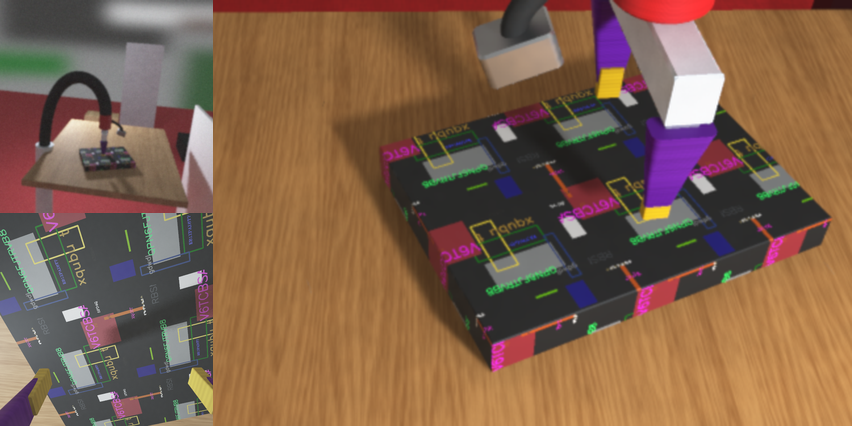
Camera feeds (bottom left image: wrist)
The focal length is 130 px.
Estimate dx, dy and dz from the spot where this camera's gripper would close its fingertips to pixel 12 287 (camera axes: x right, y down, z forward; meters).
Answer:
(-0.082, -0.066, 0.002)

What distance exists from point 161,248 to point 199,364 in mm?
110

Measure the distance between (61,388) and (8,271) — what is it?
0.114m

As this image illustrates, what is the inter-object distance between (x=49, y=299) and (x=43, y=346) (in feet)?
0.145

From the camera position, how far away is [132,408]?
14.0cm

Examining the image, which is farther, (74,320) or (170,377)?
(170,377)

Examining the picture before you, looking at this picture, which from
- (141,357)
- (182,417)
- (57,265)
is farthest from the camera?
(182,417)

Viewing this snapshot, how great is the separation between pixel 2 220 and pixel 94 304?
0.081m

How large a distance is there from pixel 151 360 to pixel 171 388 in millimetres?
43

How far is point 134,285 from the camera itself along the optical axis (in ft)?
0.320

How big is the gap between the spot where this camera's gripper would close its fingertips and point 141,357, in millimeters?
32

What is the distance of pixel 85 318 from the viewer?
4.17 inches

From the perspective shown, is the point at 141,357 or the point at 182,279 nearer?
the point at 182,279

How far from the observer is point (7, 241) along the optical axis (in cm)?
8.8

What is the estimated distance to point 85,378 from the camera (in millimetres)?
126

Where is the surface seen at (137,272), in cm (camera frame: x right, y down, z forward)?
(2.3, -3.5, 9.5)

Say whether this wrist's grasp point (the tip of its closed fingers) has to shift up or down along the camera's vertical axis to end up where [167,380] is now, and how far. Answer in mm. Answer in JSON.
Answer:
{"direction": "down", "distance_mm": 19}

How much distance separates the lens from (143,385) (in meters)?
0.129

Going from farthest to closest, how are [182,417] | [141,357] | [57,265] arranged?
[182,417]
[141,357]
[57,265]

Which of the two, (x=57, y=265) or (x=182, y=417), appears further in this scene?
(x=182, y=417)

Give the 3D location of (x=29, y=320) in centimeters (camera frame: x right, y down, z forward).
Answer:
(-6.3, 0.1, 10.6)

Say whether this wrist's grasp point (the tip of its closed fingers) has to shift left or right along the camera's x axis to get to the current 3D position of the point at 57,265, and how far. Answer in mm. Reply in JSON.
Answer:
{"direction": "left", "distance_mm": 46}

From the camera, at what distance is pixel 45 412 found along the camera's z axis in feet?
0.583

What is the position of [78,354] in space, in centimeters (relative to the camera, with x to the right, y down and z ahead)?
(-2.6, 3.2, 11.7)

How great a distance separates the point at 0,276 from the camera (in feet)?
0.311

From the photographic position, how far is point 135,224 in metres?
0.085

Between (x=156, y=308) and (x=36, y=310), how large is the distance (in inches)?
3.80
